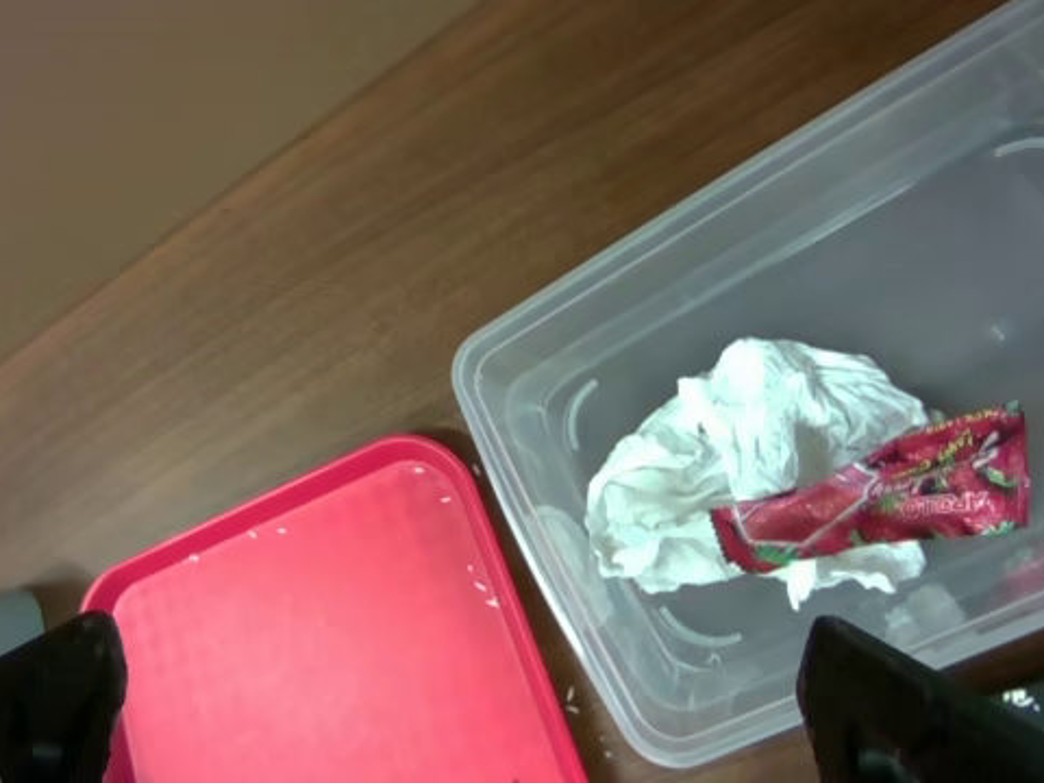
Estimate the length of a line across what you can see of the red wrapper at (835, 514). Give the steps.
Physical size ≈ 13.3 cm
Endpoints: (724, 545), (1026, 462)
Size in the image = √((1026 − 724)² + (545 − 462)²) = 313 px
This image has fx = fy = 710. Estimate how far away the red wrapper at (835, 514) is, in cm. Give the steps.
Depth = focal length × physical size / size in the image = 710 × 13.3 / 313 = 30.2 cm
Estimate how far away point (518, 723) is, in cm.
36.7
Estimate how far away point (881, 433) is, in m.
0.31
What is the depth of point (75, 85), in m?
0.38
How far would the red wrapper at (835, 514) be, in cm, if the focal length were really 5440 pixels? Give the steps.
Depth = focal length × physical size / size in the image = 5440 × 13.3 / 313 = 231.2 cm
